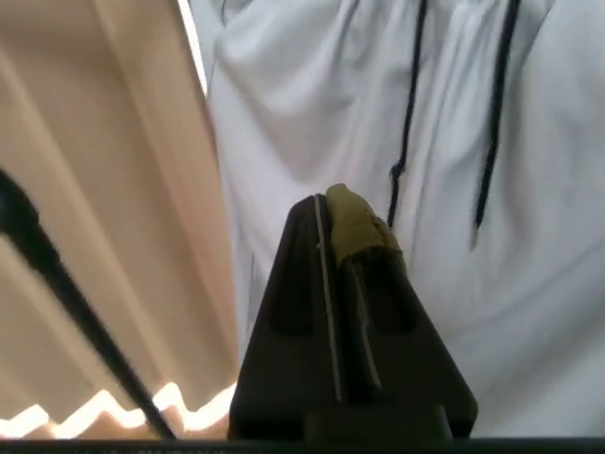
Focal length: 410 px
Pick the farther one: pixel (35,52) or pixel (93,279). pixel (93,279)
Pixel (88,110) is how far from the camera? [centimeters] 52.1
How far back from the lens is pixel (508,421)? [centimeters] 36.6
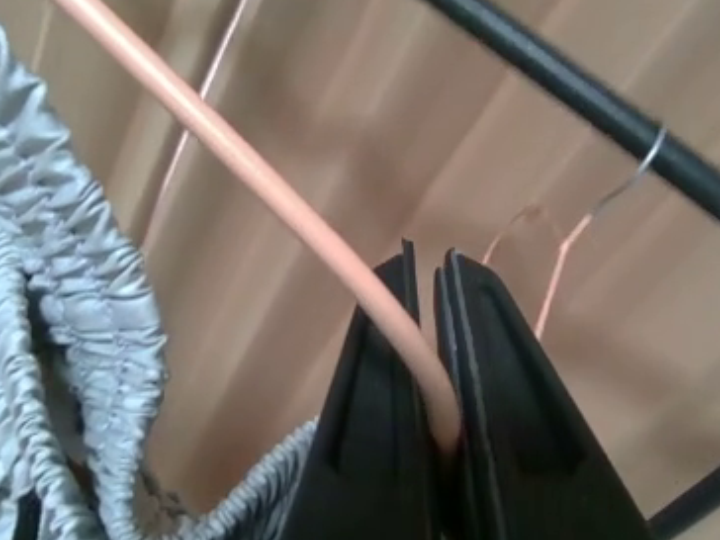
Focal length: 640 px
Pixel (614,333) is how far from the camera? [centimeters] 63.2
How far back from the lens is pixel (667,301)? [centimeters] 60.3
